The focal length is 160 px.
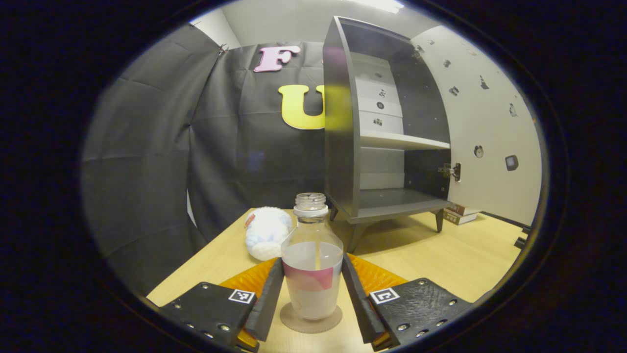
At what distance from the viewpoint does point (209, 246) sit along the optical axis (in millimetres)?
375

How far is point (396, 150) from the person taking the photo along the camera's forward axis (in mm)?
626

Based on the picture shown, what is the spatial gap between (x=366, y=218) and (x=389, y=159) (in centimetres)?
42.2

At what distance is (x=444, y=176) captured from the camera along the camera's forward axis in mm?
399

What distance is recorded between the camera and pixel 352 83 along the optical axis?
29.4cm

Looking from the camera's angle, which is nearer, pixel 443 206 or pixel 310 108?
pixel 443 206

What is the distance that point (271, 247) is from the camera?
33.9 cm

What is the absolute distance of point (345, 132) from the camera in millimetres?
369

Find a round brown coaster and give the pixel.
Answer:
(294, 321)

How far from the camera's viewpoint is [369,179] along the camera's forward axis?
633 millimetres

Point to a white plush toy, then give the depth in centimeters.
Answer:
[267,233], 35.7 centimeters

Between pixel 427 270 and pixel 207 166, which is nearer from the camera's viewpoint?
pixel 427 270

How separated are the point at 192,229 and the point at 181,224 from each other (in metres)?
0.124

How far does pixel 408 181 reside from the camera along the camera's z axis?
617 mm

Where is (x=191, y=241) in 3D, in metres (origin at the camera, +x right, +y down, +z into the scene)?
(-0.646, 0.378, 0.587)

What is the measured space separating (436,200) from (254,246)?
564 mm

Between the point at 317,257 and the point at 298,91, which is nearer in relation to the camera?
the point at 317,257

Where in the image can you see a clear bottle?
(312, 264)

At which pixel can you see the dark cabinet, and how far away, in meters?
(343, 147), 0.391 meters

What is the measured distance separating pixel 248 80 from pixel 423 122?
989 millimetres

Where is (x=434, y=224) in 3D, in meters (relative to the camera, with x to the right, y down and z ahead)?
(0.492, 0.206, 0.465)
